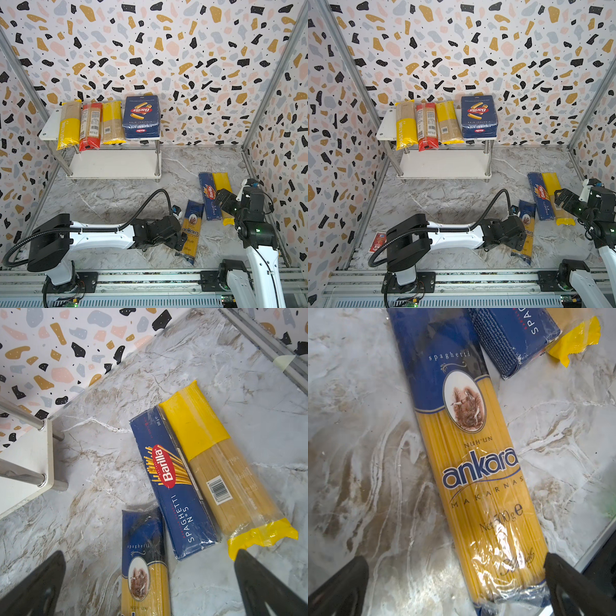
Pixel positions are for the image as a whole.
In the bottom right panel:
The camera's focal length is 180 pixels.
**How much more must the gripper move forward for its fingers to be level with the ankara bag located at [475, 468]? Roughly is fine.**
Roughly 0.08 meters

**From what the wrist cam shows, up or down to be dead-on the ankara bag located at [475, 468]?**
Up

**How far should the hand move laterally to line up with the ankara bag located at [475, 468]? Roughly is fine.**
0.02 meters right

